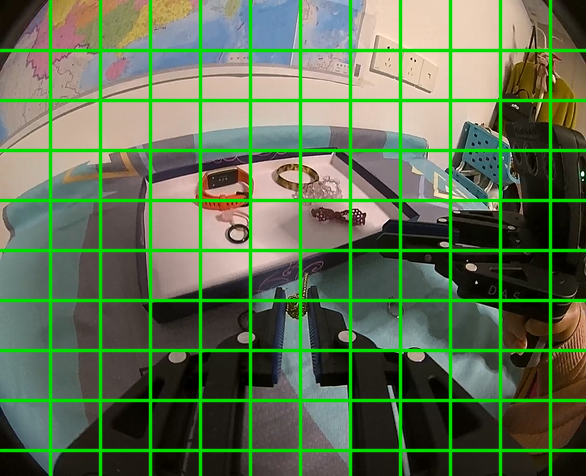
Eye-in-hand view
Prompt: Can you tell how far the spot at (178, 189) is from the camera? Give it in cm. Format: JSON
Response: {"answer_cm": 26.1}

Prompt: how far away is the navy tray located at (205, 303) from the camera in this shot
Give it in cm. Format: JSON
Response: {"answer_cm": 15.4}

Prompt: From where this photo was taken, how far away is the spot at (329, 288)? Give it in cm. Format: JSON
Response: {"answer_cm": 19.5}

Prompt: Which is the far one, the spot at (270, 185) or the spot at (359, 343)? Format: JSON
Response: {"answer": "spot at (270, 185)"}

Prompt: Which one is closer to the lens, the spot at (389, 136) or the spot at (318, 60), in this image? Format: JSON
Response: {"answer": "spot at (318, 60)"}

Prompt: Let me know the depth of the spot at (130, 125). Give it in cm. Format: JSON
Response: {"answer_cm": 24.2}

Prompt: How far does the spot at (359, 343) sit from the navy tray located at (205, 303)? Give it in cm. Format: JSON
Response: {"answer_cm": 12.2}

